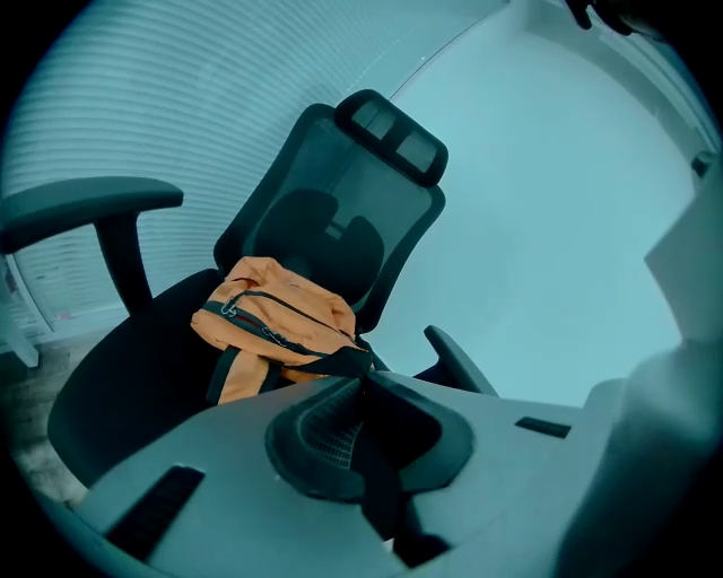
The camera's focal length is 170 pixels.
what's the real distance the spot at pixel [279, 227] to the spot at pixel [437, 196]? 20.2 in.
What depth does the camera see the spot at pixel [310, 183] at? 15.3 in.
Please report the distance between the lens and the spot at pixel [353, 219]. 17.1 in.
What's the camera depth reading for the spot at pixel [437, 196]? 20.5 in.
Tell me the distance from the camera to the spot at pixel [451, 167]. 20.7 in.
